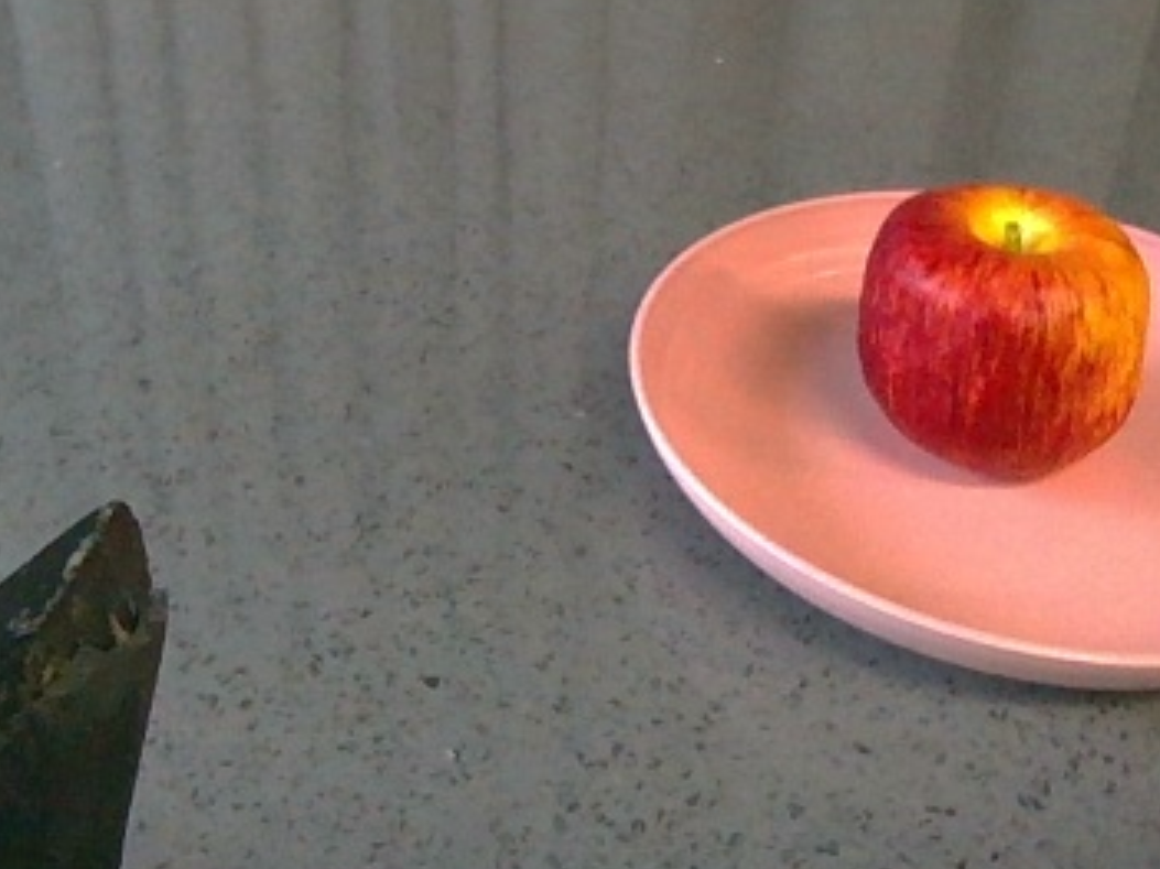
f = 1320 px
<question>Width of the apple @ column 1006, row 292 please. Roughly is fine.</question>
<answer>approx. 7cm</answer>
